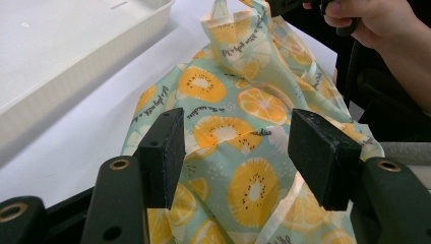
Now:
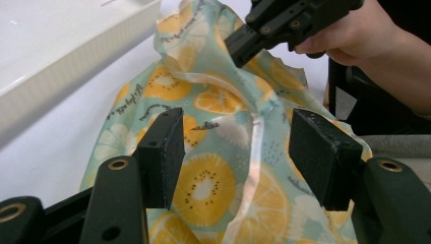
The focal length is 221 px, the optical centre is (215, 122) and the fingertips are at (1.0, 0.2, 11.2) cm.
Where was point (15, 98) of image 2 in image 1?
[24, 108]
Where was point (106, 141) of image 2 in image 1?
[135, 143]
